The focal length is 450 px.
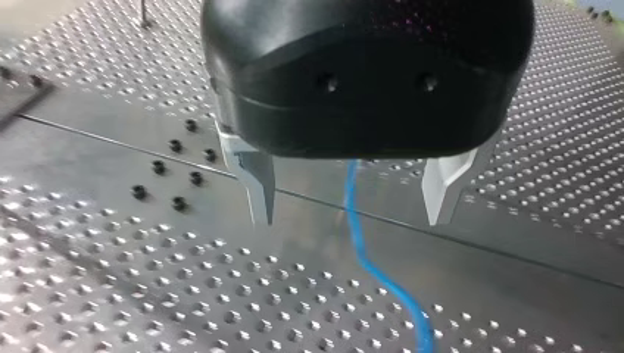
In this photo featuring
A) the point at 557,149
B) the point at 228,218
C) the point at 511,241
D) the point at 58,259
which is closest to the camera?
the point at 58,259

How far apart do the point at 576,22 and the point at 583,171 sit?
18.23 inches

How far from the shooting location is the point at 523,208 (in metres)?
0.41

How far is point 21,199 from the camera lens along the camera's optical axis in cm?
30.9

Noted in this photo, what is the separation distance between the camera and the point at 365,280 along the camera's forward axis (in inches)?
12.50

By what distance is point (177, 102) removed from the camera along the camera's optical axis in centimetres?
42.1

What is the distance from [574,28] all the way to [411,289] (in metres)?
0.68

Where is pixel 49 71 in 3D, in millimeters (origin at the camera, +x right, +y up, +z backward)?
(-248, 111, -416)

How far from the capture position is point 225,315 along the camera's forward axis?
278 mm

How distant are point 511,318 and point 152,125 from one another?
32.5cm

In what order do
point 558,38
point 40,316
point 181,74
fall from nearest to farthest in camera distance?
point 40,316 < point 181,74 < point 558,38

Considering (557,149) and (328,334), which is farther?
(557,149)

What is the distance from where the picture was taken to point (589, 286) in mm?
353

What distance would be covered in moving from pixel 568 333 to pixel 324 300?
17.6 centimetres

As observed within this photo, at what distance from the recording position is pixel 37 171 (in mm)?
330

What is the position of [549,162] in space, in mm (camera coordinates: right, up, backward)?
(241, 29, -465)

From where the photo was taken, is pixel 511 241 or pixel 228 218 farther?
pixel 511 241

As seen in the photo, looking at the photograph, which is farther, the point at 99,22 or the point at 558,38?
the point at 558,38

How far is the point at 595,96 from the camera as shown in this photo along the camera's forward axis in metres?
0.60

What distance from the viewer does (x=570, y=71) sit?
638mm

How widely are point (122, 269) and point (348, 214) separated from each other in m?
0.17

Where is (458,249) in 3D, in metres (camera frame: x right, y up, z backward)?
(0.112, -0.047, -0.355)

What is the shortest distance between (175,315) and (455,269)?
0.664 feet
